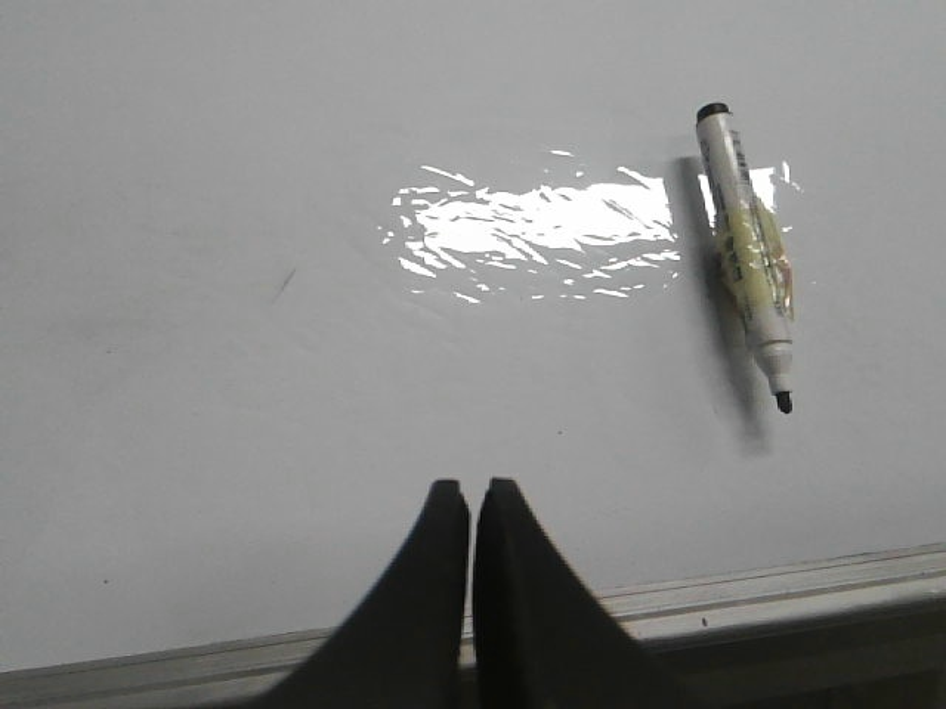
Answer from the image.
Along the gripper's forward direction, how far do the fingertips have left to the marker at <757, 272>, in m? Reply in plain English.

The forward offset of the marker at <757, 272> from the gripper's fingertips along the gripper's pointing direction is 0.164 m.

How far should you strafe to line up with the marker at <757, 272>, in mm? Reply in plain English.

Relative to the jaws, the side-to-side position of the marker at <757, 272> is 109 mm right.

